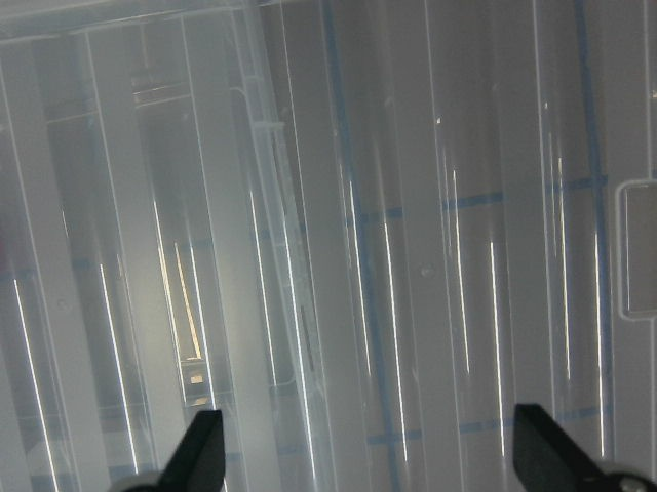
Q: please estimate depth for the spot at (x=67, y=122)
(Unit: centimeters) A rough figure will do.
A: 47 cm.
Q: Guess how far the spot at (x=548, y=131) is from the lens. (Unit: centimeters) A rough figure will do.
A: 46 cm.
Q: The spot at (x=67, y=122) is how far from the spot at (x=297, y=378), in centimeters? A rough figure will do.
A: 35 cm.
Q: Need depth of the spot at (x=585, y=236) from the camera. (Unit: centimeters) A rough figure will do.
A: 48 cm.
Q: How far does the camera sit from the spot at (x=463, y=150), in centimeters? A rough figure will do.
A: 47 cm.
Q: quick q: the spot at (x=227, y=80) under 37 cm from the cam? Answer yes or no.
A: No.
